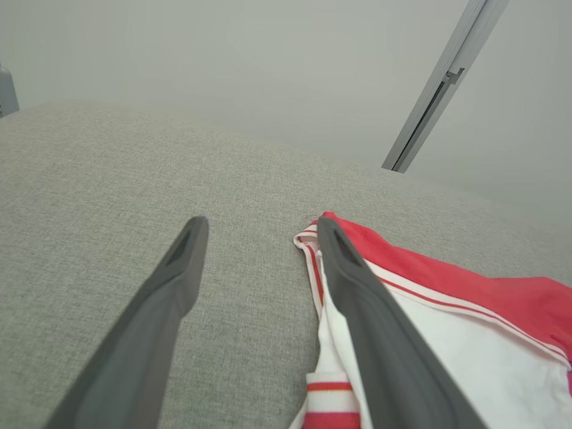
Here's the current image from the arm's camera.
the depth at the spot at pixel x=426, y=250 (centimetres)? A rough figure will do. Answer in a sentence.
The range from the camera to the spot at pixel x=426, y=250 is 27 centimetres.
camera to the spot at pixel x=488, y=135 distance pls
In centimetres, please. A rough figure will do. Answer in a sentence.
Seen from the camera, the spot at pixel x=488, y=135 lies at a depth of 69 centimetres.
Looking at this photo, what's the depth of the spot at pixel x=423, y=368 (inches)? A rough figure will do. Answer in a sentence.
The camera is separated from the spot at pixel x=423, y=368 by 2 inches.
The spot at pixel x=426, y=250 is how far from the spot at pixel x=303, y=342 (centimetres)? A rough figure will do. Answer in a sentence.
The distance from the spot at pixel x=303, y=342 to the spot at pixel x=426, y=250 is 16 centimetres.
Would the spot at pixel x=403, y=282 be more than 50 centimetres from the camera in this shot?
nope
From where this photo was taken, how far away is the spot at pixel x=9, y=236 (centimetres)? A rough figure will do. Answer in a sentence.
The spot at pixel x=9, y=236 sits 18 centimetres from the camera.
